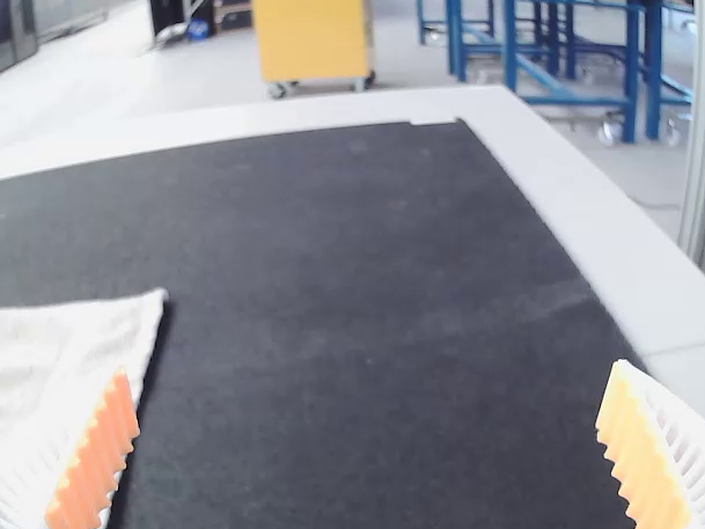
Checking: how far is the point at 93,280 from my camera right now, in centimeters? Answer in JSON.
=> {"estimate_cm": 55.8}
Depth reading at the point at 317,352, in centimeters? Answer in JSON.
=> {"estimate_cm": 44.1}
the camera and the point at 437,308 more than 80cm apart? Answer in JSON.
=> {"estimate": false}
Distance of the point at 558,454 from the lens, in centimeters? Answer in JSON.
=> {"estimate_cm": 33.6}
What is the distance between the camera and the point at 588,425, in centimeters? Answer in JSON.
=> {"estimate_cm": 35.3}
